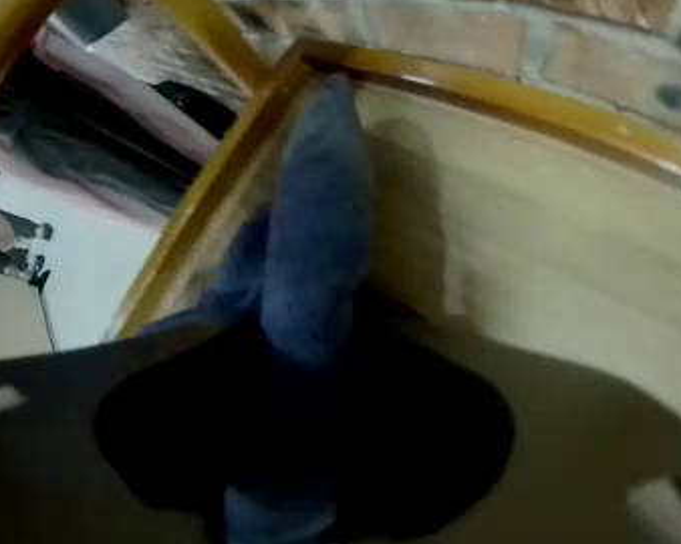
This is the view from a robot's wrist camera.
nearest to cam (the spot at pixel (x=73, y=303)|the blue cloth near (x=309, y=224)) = The blue cloth near (x=309, y=224)
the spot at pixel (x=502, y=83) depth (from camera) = 9 centimeters
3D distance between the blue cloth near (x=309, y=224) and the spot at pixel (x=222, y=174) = 8 centimeters
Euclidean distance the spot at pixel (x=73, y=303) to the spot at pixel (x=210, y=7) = 190 centimeters
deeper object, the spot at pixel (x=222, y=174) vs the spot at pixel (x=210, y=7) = The spot at pixel (x=222, y=174)
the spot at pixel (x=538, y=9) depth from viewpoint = 10 centimeters
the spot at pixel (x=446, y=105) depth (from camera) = 11 centimeters
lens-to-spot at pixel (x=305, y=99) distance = 14 centimeters
